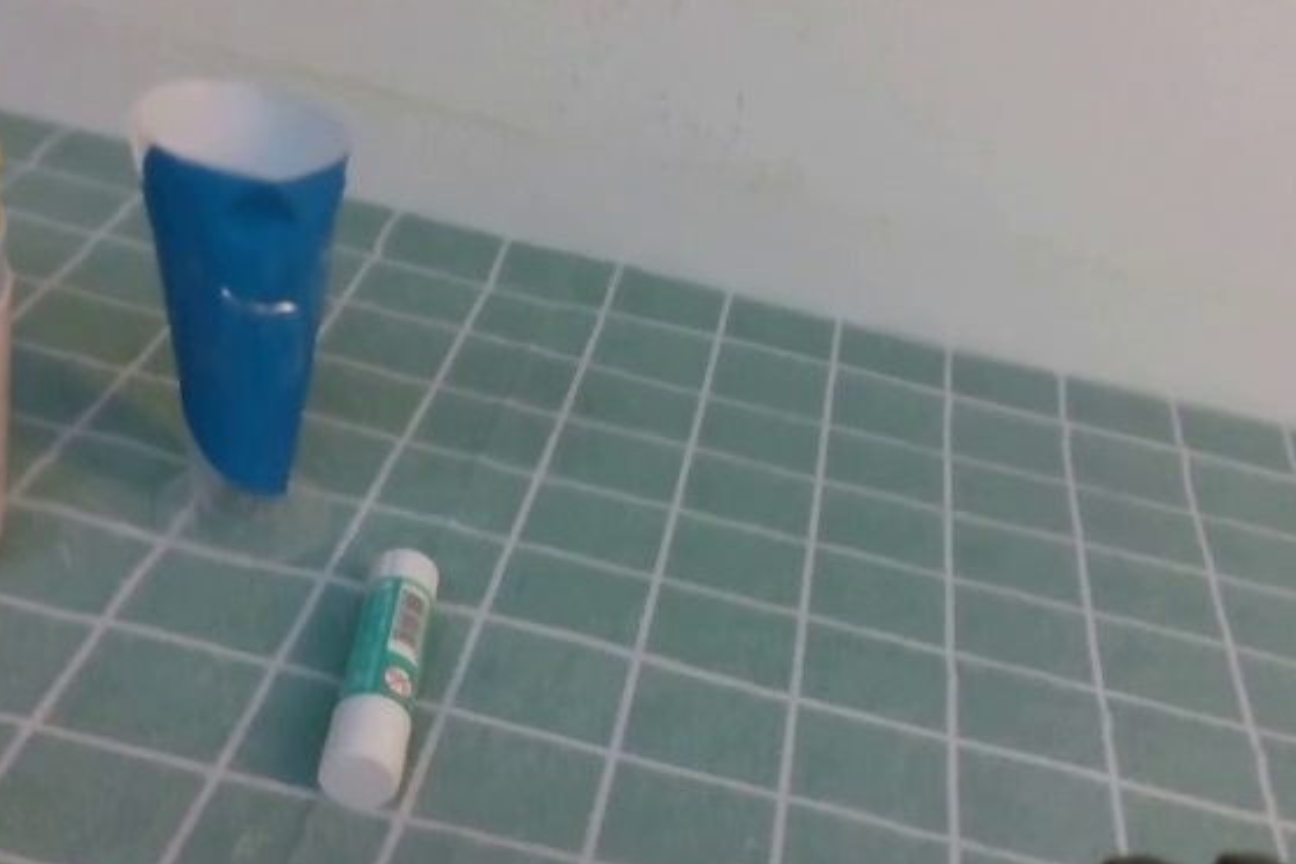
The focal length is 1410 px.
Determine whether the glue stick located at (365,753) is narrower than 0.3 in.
Nope
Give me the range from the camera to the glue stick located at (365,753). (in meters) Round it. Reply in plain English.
Measured from the camera, the glue stick located at (365,753) is 0.35 m away.
